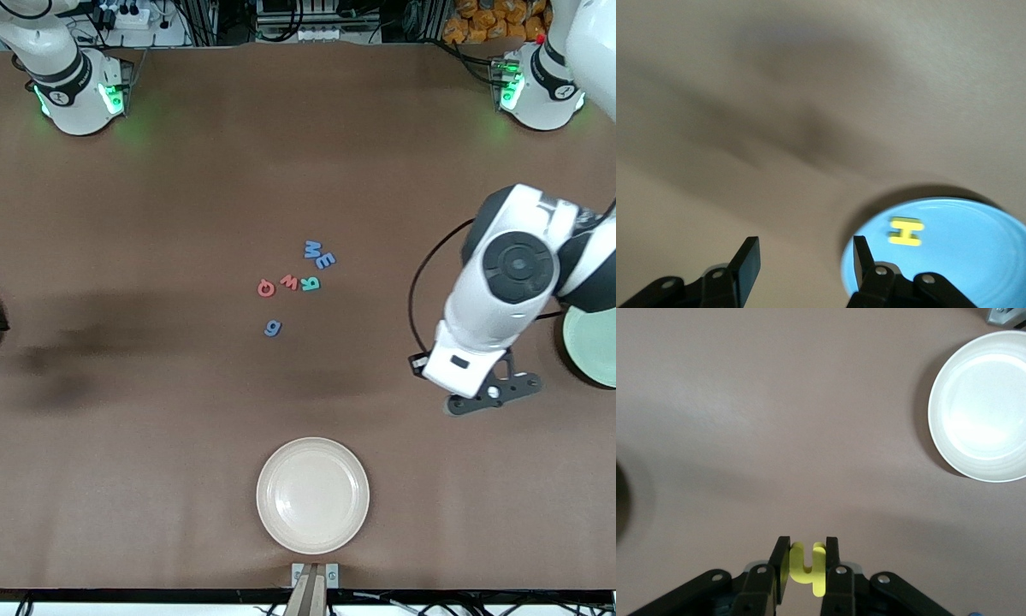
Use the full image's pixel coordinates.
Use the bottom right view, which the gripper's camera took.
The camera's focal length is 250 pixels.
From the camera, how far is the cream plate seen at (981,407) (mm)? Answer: roughly 347 millimetres
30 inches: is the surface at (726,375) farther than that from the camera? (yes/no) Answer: no
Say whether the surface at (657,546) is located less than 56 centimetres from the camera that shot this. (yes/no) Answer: yes
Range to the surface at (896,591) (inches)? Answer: roughly 4.0 inches
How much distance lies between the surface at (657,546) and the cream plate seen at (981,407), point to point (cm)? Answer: roughly 51.9 centimetres
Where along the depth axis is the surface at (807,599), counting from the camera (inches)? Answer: roughly 15.0 inches
